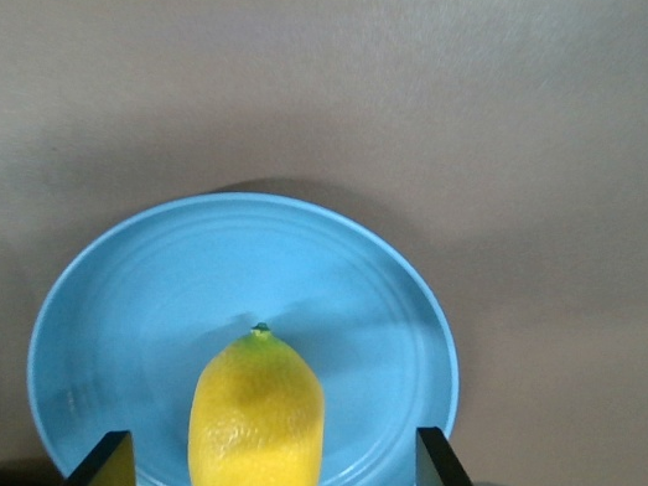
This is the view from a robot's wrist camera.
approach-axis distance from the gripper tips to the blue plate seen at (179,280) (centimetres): 6.4
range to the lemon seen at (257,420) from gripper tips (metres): 0.024
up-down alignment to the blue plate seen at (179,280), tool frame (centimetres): up by 4.4
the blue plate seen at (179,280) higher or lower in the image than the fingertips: higher
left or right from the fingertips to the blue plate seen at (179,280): left
